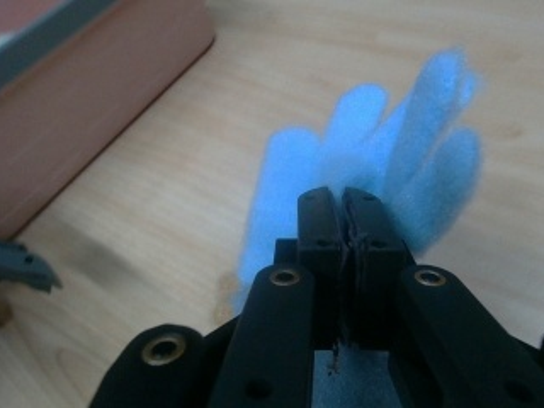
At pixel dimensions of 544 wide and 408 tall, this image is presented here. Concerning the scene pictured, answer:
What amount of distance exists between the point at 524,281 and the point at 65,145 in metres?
0.267

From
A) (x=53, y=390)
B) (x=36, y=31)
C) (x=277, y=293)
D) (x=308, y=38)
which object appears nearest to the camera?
(x=277, y=293)

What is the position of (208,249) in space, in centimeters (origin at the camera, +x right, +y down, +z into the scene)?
(-3.4, 2.4, 20.3)

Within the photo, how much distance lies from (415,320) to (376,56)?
23.6cm

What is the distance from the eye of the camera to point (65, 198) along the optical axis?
251mm

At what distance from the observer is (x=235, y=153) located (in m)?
0.237

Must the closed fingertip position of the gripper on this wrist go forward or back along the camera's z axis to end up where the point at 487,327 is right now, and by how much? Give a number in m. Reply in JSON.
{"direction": "back", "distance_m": 0.054}

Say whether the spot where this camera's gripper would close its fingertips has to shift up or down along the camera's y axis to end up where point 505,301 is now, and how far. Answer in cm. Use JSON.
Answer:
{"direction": "down", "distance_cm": 3.4}

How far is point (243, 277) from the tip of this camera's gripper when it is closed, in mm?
87

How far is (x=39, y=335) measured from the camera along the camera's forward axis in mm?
198

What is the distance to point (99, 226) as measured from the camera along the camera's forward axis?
23.0cm

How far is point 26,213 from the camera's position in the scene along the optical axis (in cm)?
24.1

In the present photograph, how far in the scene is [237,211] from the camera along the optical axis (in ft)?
0.695

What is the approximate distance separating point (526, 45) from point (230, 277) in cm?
23.9

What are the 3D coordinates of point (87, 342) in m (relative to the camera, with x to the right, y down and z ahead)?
(-0.092, 0.069, 0.190)

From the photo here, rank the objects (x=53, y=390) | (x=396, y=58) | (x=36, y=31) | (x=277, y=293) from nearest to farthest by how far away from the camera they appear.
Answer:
(x=277, y=293), (x=53, y=390), (x=36, y=31), (x=396, y=58)

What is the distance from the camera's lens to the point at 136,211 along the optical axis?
230 millimetres

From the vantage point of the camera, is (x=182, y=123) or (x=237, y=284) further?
(x=182, y=123)

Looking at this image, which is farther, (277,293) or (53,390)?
(53,390)

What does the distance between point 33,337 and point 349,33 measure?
283mm

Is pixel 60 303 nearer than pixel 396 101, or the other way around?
pixel 60 303

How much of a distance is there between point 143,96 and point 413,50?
7.72 inches

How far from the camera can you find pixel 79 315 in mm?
200

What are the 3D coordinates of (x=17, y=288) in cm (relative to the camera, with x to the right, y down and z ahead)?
(-14.4, 4.8, 21.8)

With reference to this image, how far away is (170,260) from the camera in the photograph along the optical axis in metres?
0.205

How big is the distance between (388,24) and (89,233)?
25.5 cm

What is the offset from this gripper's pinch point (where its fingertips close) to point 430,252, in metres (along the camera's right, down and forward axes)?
(0.059, 0.015, 0.060)
